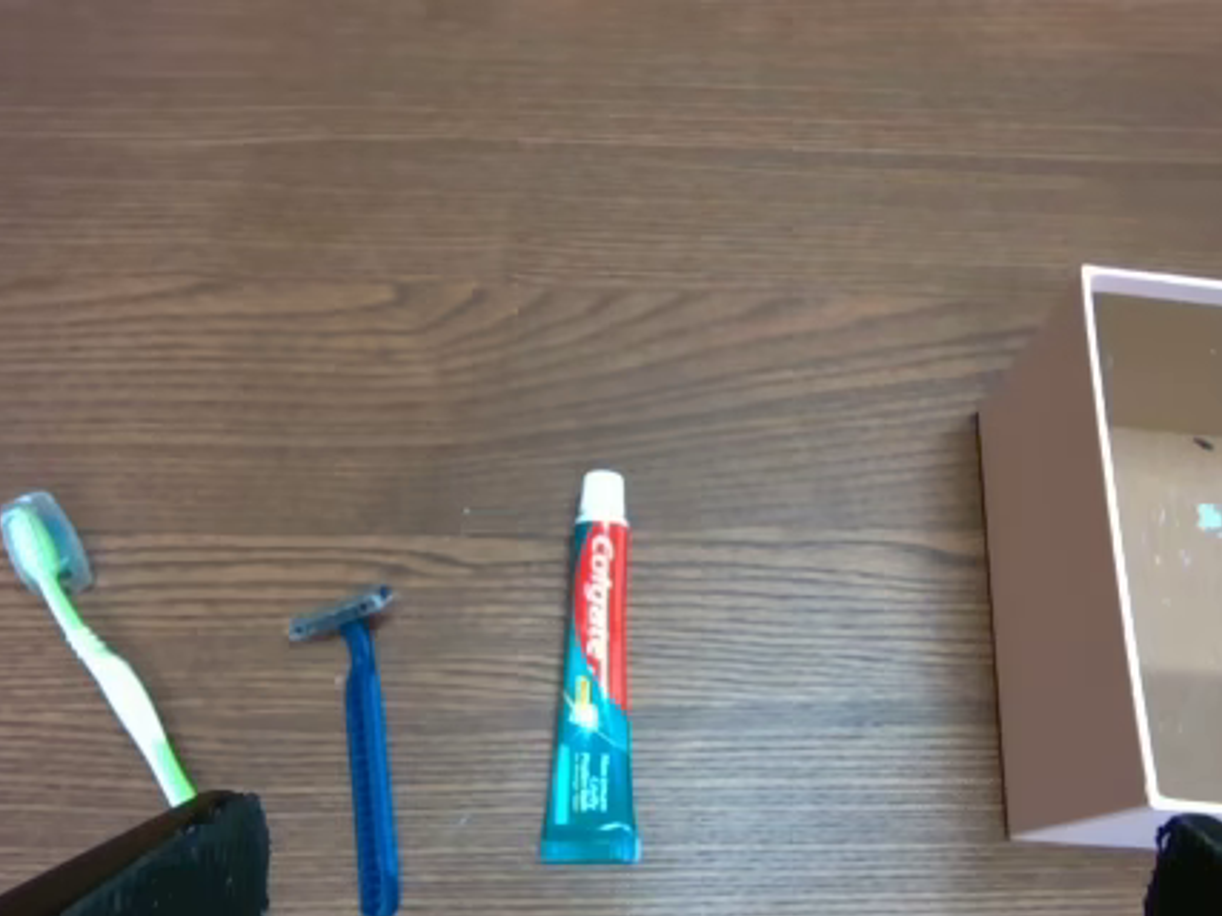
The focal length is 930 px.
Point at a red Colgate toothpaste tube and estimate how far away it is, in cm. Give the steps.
Location: (590, 825)
Endpoints: (590, 473), (590, 863)
Apparent size = 863 - 473 = 390 px
Actual size ≈ 14.4 cm
Distance = focal length · actual size / apparent size = 930 · 14.4 / 390 = 34.3 cm
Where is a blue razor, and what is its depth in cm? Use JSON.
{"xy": [341, 619], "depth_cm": 34.8}
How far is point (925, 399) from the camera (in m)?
0.418
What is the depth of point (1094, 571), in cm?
29.4
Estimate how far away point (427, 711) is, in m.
0.343
